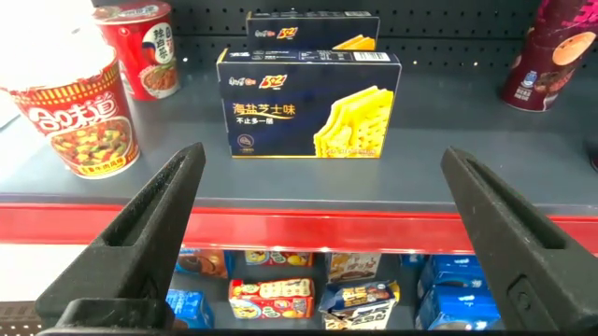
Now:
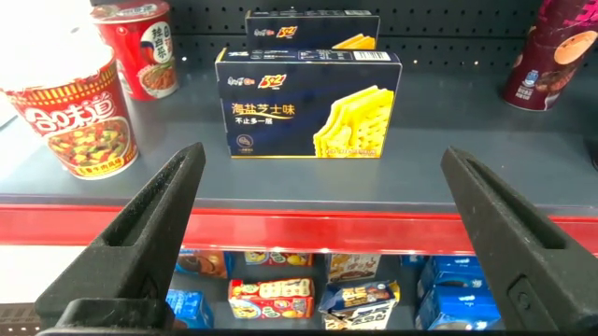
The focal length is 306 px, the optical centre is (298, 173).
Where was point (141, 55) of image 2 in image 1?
[143, 56]
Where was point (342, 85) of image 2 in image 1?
[342, 85]
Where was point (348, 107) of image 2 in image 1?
[349, 107]
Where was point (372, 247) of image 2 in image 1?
[372, 246]
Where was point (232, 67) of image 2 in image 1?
[233, 68]
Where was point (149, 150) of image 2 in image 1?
[150, 150]
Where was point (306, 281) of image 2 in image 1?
[307, 281]
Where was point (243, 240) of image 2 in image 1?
[243, 239]
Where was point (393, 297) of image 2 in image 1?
[393, 297]
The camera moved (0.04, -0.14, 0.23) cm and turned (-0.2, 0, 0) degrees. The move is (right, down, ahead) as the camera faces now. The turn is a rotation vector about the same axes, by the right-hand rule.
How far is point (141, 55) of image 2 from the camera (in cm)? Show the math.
Match in image 1: (143, 56)
Lens distortion: small
Corrected for the turn = (143, 56) rotated by (0.2, 0, 0) degrees = (143, 55)
Shift in x = 143 - 141 = 2 px, too small to triangulate
Depth ~ 38.7 cm
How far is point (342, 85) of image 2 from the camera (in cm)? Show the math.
Match in image 1: (342, 85)
Lens distortion: small
Corrected for the turn = (342, 85) rotated by (0.2, 0, 0) degrees = (342, 84)
Shift in y = 84 - 85 = -1 px, too small to triangulate
Depth ~ 26.9 cm
